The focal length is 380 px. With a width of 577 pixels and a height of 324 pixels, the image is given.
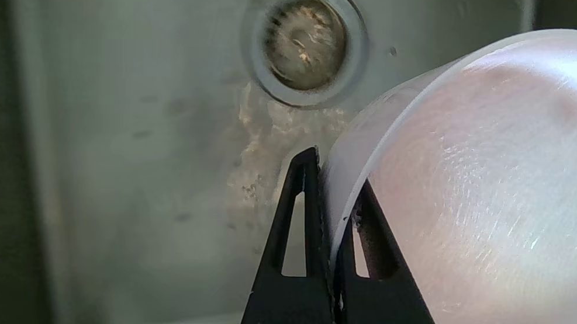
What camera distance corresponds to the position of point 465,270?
0.169 meters

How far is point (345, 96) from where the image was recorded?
0.374 meters

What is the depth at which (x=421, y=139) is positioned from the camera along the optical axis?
154 millimetres

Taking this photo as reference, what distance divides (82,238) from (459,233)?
0.999 feet

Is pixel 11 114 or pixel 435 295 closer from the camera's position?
pixel 435 295

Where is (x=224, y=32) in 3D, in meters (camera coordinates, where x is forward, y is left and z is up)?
(0.339, 0.057, 0.114)

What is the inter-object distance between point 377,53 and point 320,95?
0.235 feet

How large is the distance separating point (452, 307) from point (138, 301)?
28.6 cm

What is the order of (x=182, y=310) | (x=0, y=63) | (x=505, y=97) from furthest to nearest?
(x=182, y=310), (x=0, y=63), (x=505, y=97)

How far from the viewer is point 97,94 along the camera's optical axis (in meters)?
0.319

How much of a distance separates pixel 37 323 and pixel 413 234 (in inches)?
12.92

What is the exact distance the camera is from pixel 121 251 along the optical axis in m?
0.338

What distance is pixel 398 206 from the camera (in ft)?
0.532

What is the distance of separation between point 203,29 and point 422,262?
0.267 m

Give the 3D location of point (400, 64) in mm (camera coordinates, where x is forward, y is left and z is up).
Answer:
(384, -111, 97)

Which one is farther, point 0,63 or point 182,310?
point 182,310

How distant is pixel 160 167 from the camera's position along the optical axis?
338 mm

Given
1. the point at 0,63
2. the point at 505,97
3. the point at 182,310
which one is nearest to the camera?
the point at 505,97

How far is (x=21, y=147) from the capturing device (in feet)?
0.979

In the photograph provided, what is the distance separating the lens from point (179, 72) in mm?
333

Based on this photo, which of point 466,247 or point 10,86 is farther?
point 10,86

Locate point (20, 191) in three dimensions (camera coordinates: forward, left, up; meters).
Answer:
(0.296, 0.212, -0.023)

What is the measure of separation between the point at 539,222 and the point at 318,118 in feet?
0.753
